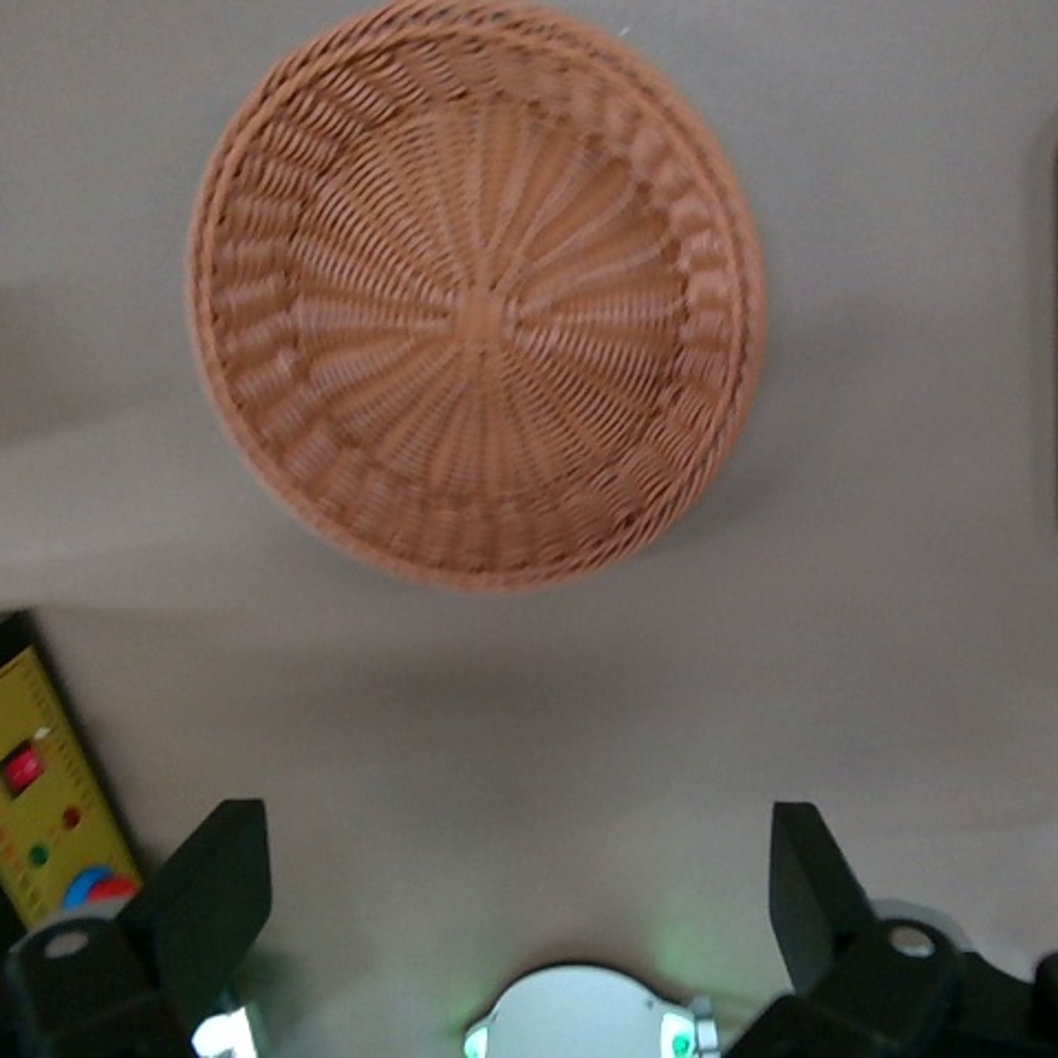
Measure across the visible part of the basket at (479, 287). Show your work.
Actual span ≈ 28.6 cm
Edge pixels: (190, 295), (763, 295)
Apparent span = 763 − 190 = 573 px
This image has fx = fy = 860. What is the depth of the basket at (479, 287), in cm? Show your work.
Distance = focal length × actual span ÷ apparent span = 860 × 28.6 ÷ 573 = 42.9 cm
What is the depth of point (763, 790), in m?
0.600
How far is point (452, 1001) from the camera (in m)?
0.693
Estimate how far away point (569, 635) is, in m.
0.559
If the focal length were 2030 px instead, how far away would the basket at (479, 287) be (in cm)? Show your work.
Distance = focal length × actual span ÷ apparent span = 2030 × 28.6 ÷ 573 = 101.3 cm
